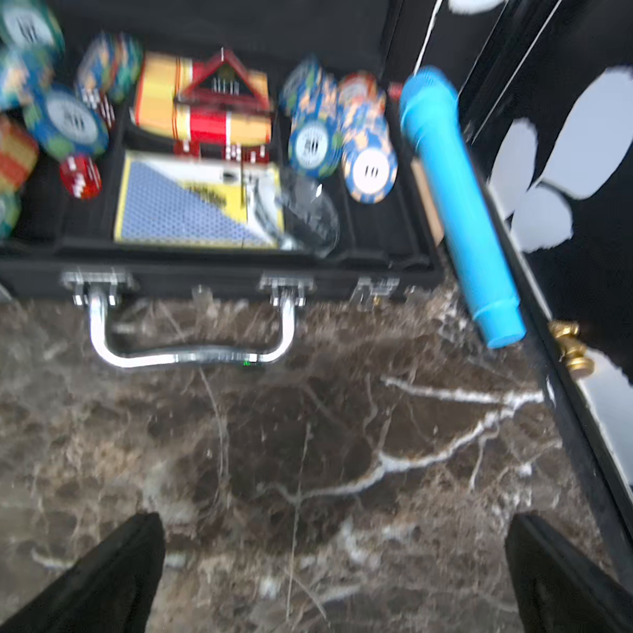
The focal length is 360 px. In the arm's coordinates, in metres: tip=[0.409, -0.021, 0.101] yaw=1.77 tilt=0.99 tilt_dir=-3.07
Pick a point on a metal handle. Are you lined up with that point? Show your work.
Metal handle: pixel (195, 354)
Going straight down, the gripper lands at: (292, 533)
Offset right in the picture ≈ -0.060 m
Offset up in the picture ≈ 0.081 m
Picture right, in the arm's axes = (cos(yaw), sin(yaw)) = (cos(1.77), sin(1.77)) = (-0.198, 0.980)
Picture up, in the arm's axes = (-sin(yaw), cos(yaw)) = (-0.980, -0.198)
Move = offset right × picture right + offset up × picture up = -0.060 × (-0.198, 0.980) + 0.081 × (-0.980, -0.198) = (-0.068, -0.075) m
Goal = tip + move = (0.409, -0.021) + (-0.068, -0.075) = (0.341, -0.096) m
Length of the move = √((-0.068)² + (-0.075)²) = 0.101 m
Lined up (within 0.02 m)? 0.101 ≥ 0.02, so no
